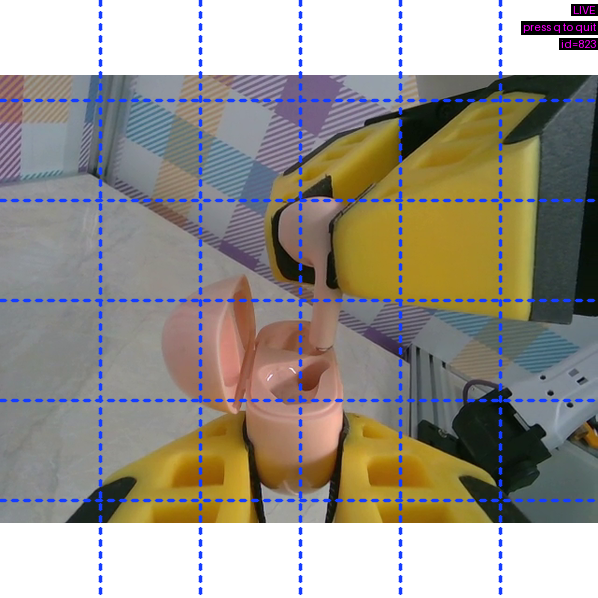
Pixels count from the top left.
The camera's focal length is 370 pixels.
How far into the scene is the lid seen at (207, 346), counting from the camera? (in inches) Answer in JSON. {"answer_in": 2.8}
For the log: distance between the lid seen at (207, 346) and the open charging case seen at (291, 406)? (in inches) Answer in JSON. {"answer_in": 0.8}
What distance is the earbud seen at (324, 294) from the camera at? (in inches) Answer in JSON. {"answer_in": 3.0}
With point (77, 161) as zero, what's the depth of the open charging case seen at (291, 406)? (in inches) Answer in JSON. {"answer_in": -25.1}
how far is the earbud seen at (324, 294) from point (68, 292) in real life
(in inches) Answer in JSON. {"answer_in": 18.2}
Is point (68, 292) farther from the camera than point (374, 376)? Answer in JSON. {"answer": false}
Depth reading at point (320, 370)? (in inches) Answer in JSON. {"answer_in": 3.3}
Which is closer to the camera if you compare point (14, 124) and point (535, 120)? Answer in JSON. {"answer": "point (535, 120)"}
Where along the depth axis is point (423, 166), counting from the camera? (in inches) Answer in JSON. {"answer_in": 3.0}
